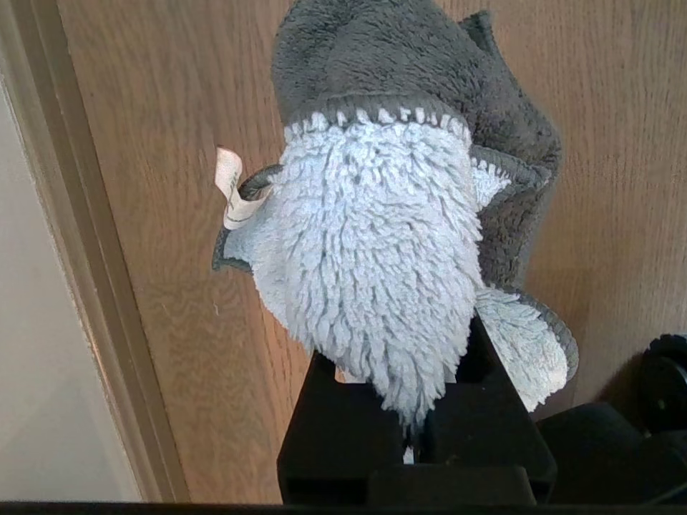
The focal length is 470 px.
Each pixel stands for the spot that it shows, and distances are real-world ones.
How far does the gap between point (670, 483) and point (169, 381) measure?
1.618 feet

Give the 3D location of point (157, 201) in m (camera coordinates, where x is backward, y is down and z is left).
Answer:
(-0.454, -0.054, 0.179)

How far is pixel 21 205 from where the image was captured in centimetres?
37.3

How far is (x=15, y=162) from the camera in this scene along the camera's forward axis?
14.46 inches

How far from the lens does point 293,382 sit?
0.55 metres

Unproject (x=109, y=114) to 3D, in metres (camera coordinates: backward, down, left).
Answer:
(-0.417, -0.127, 0.207)

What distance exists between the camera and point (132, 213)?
18.06 inches

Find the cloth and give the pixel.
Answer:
(378, 250)

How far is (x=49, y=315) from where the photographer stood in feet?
1.34

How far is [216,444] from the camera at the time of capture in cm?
59.6

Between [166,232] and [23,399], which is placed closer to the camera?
[23,399]

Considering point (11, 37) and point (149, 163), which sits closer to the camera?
point (11, 37)

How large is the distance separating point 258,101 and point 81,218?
19.4 cm

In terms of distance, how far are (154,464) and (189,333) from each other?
0.18 m

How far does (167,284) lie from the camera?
49.4cm

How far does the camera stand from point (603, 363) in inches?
21.13

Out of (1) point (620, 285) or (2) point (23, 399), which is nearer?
(2) point (23, 399)

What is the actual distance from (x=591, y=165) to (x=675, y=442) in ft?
0.81
